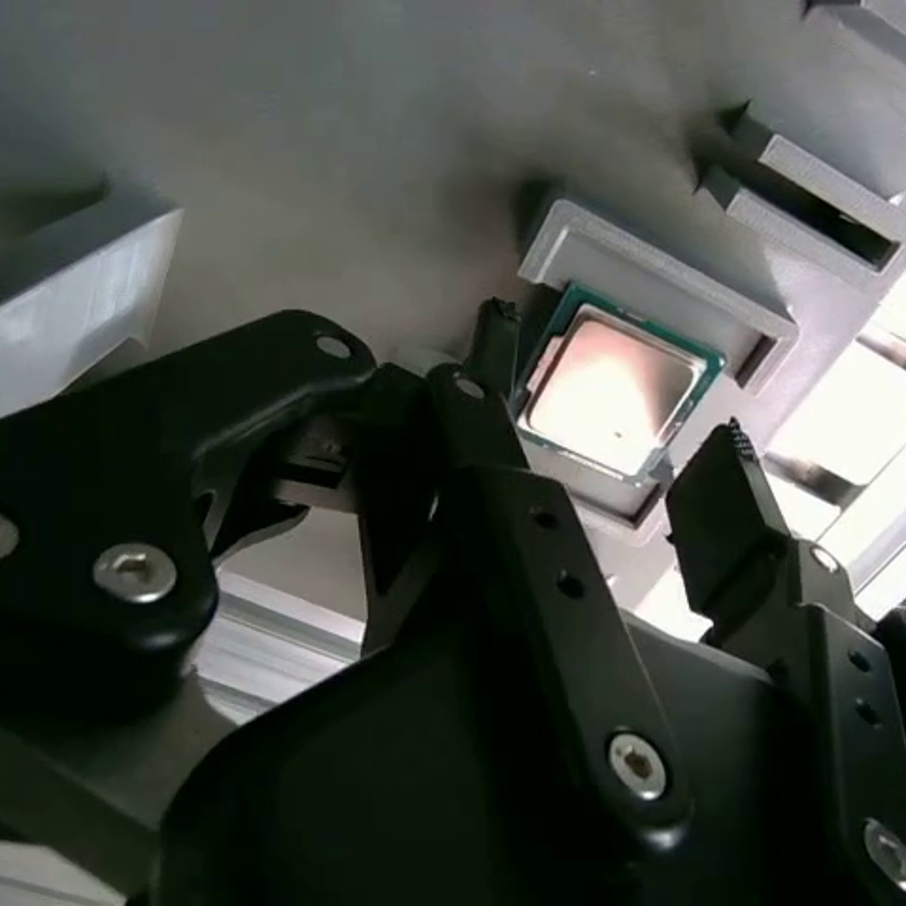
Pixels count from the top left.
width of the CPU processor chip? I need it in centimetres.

3.4 centimetres, roughly.

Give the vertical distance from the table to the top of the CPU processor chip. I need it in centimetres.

Its top is 1.8 centimetres up.

